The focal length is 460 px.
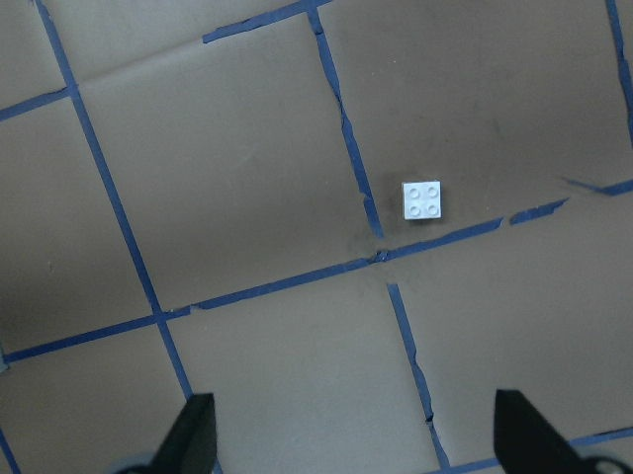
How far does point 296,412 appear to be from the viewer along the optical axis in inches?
18.71

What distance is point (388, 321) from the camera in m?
0.448

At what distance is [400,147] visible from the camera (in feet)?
1.371

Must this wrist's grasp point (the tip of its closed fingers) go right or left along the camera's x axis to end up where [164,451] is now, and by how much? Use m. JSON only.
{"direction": "left", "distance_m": 0.049}

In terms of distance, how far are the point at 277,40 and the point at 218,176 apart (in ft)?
0.445

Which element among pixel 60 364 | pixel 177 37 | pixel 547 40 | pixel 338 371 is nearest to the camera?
pixel 547 40

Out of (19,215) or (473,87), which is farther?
(19,215)

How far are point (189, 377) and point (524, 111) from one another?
418mm

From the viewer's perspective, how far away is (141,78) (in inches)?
16.90

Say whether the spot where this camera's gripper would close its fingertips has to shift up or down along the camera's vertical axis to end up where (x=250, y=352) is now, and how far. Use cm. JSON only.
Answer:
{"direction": "down", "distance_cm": 6.1}

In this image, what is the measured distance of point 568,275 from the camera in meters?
0.423

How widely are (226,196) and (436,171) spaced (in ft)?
0.653

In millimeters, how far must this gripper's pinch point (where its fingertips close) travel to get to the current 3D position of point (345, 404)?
330

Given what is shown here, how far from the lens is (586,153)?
403 mm

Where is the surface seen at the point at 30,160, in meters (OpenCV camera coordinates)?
(-0.292, -0.073, 0.455)

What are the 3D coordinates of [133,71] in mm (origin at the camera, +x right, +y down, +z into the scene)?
(-178, -153, 429)

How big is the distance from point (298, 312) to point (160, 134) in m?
0.218

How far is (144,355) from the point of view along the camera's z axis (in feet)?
1.579

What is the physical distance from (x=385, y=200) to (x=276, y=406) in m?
0.241

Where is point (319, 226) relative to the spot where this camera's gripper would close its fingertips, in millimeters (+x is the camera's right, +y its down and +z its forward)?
(-13, -67, 279)

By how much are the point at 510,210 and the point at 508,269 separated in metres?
0.055

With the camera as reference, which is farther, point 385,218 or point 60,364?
point 60,364

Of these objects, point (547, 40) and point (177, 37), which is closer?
point (547, 40)

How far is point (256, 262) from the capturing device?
45.1 cm

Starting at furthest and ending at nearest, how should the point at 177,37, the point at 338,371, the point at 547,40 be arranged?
the point at 338,371 → the point at 177,37 → the point at 547,40

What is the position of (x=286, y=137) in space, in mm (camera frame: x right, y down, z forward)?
(-34, -90, 426)

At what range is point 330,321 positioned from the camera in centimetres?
45.4
